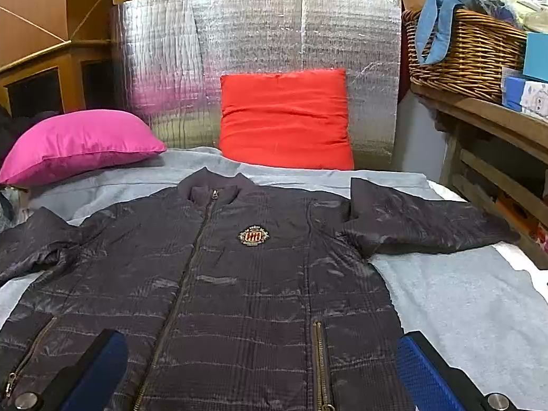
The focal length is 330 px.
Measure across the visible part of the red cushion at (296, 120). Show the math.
Actual size ≈ 39.7 cm
Endpoints: (220, 123), (348, 119)
Size in pixels = sqrt((348 - 220)^2 + (123 - 119)^2) = 128 px
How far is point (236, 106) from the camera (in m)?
0.976
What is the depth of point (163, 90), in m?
1.048
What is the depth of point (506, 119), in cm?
48.7
